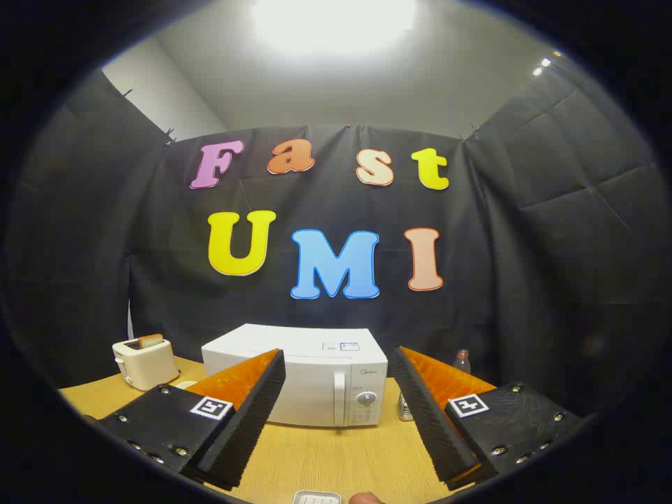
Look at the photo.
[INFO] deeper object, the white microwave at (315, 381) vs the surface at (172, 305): the surface at (172, 305)
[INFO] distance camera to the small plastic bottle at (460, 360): 42.2 cm
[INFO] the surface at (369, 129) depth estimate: 106.8 cm
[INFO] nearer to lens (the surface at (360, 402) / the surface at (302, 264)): the surface at (360, 402)
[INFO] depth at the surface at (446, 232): 91.1 cm
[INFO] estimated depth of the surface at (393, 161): 101.1 cm
